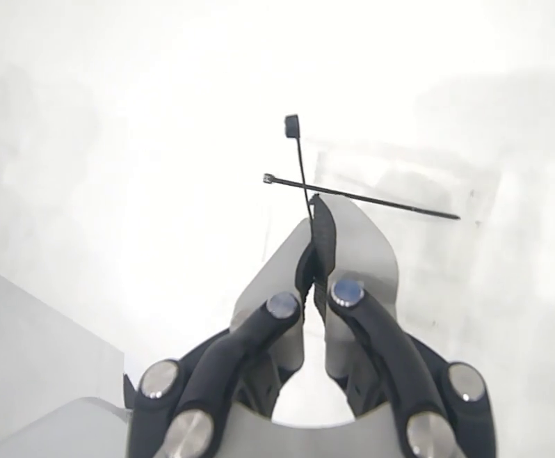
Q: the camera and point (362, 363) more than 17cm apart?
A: no
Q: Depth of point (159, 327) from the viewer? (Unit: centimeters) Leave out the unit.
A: 27.2
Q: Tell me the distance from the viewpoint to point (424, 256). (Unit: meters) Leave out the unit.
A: 0.159
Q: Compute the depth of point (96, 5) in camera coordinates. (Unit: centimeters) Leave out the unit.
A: 25.0
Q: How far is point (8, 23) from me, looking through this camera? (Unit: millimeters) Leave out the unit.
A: 306
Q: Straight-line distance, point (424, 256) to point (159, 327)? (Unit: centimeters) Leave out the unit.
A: 21.6
